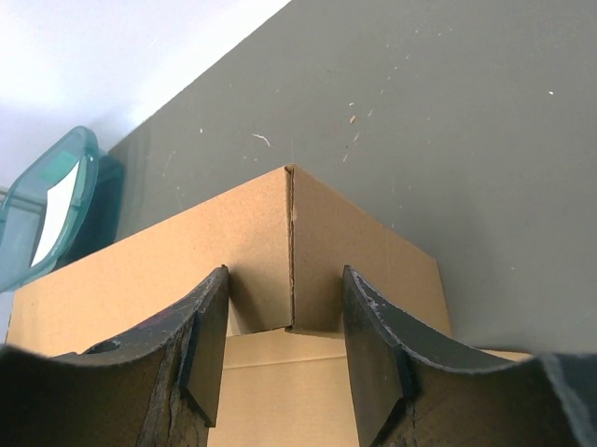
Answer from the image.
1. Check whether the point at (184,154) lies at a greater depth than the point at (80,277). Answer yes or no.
Yes
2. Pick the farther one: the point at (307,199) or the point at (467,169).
The point at (467,169)
